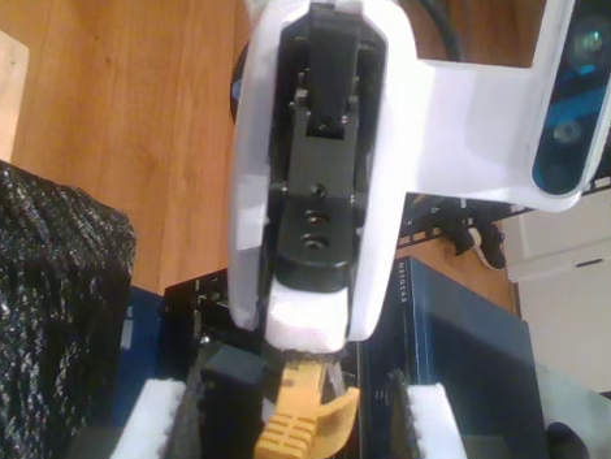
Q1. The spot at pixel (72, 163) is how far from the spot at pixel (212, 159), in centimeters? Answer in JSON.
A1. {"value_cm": 51.9}

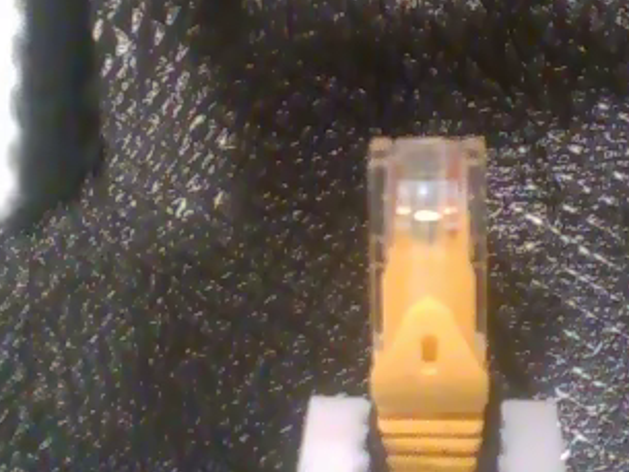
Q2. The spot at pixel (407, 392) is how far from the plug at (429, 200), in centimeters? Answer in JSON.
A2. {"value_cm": 1.9}

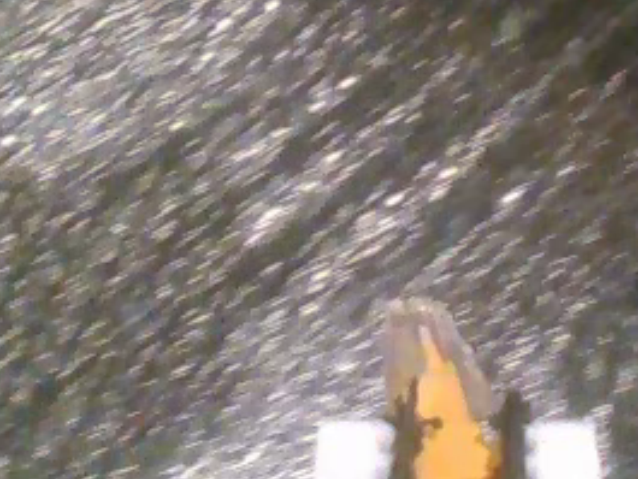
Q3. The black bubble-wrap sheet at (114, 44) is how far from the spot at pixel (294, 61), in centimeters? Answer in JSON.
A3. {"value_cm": 4.1}

